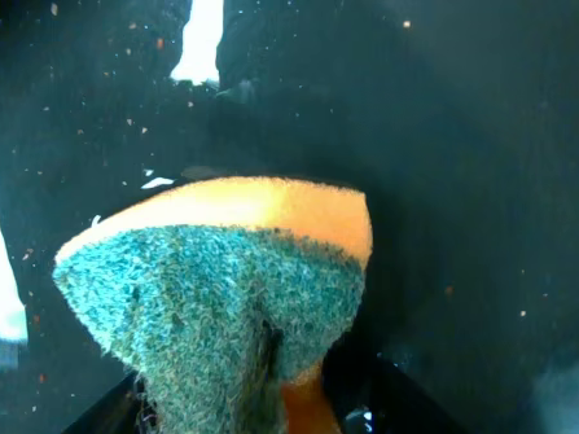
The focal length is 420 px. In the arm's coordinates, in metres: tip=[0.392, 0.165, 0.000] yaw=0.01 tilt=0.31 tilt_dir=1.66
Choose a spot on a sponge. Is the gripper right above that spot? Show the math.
Sponge: at (220, 270)
Where the gripper would land: (264, 383)
Error right in the image ≈ -0.008 m
Error up in the image ≈ 0.030 m
Image right, in the arm's axes = (cos(yaw), sin(yaw)) = (cos(0.01), sin(0.01)) = (1.000, 0.010)
Image up, in the arm's axes = (-sin(yaw), cos(yaw)) = (-0.010, 1.000)
Move = error right × image right + error up × image up = -0.008 × (1.000, 0.010) + 0.030 × (-0.010, 1.000) = (-0.008, 0.030) m
New position = tip + move = (0.392, 0.165) + (-0.008, 0.030) = (0.384, 0.195) m
Length of the move = √((-0.008)² + 0.030²) = 0.031 m
Lined up (within 0.02 m)? 0.031 ≥ 0.02, so no
